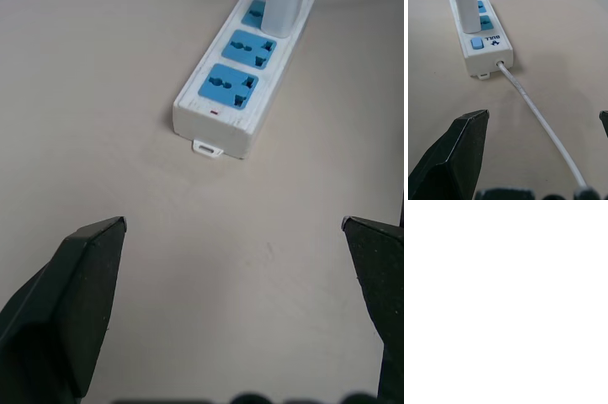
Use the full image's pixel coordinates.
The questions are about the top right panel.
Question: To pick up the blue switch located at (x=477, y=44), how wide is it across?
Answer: The blue switch located at (x=477, y=44): about 1.4 cm.

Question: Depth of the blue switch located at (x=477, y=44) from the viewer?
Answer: Looks like 21.6 cm.

